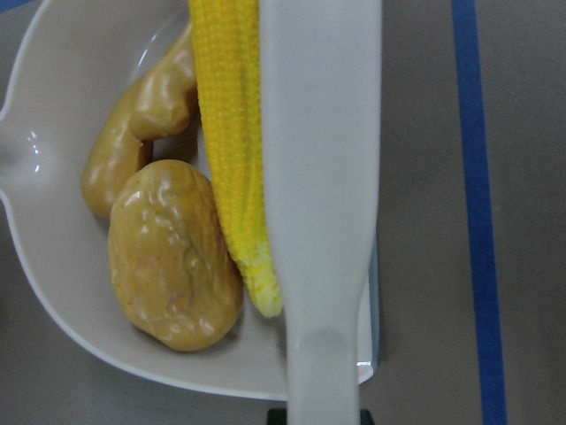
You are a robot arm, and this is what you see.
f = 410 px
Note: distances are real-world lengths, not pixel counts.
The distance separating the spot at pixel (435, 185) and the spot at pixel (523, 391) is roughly 9.7 centimeters.
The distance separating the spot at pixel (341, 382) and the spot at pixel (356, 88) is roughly 7.1 centimeters.
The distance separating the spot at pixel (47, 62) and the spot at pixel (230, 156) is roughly 11.8 centimeters.
